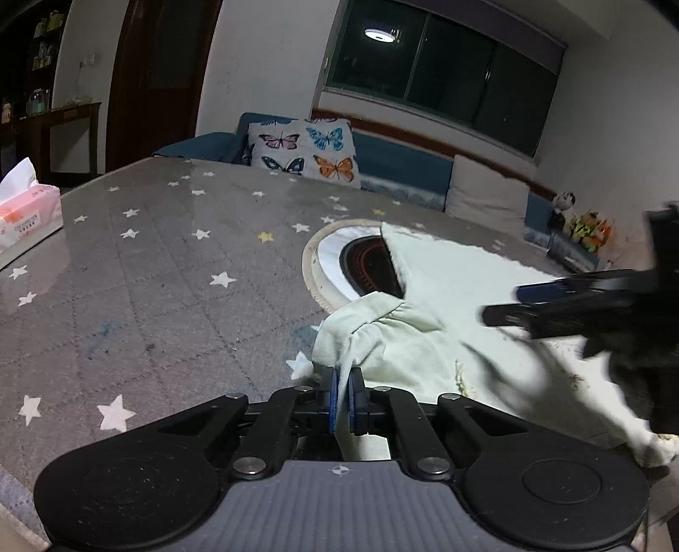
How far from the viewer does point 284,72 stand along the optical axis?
1.633m

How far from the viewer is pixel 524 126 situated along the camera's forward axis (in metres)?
2.319

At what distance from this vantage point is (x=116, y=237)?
0.286m

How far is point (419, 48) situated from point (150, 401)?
300.3 centimetres

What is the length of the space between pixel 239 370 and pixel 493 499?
0.590 ft

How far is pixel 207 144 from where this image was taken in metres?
1.402

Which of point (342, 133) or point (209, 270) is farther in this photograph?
point (342, 133)

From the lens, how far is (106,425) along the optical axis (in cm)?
13.1

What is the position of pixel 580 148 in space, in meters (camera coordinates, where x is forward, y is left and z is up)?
(1.803, -1.949, 1.222)

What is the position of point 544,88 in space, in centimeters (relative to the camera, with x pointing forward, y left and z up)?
(206.2, -195.6, 203.4)

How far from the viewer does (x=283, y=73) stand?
1636 mm

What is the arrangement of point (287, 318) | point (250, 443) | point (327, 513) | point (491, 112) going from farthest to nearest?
point (491, 112) → point (287, 318) → point (250, 443) → point (327, 513)

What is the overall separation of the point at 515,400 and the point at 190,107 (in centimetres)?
242.2

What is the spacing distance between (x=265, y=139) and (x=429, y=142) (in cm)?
122.6

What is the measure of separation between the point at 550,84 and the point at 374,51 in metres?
1.756

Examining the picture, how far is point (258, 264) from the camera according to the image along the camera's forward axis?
30.9cm

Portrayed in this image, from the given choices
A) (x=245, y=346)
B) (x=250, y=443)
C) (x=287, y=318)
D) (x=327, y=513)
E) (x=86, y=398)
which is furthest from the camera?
(x=287, y=318)

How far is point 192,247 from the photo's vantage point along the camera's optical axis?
306 millimetres

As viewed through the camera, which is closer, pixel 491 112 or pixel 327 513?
pixel 327 513

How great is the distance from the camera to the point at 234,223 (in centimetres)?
37.7

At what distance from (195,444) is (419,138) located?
2.405 m

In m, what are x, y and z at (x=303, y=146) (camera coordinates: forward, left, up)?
(1.562, 0.211, 0.823)

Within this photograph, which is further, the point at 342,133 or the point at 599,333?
the point at 342,133
